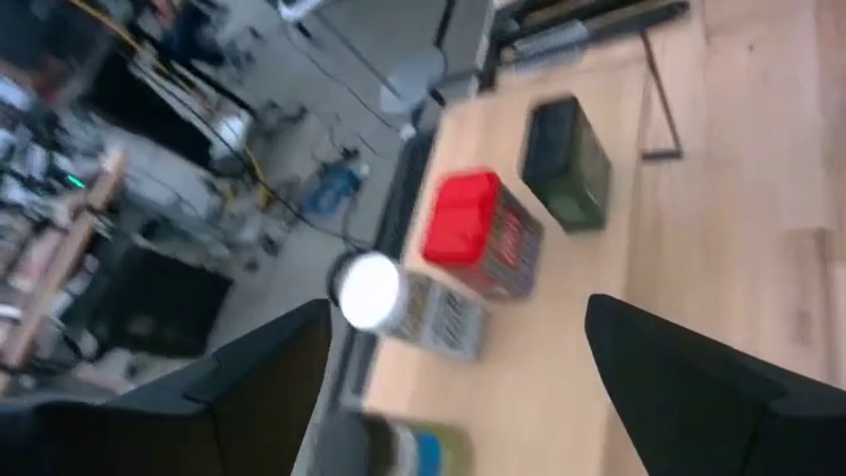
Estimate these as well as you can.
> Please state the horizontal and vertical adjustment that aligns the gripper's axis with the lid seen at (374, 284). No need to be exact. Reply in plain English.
The in-plane displacement from the gripper axis to the lid seen at (374, 284) amounts to 42 mm to the left and 57 mm down.
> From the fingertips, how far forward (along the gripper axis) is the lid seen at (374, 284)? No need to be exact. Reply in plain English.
The gripper's remaining advance to be level with the lid seen at (374, 284) is 138 mm.
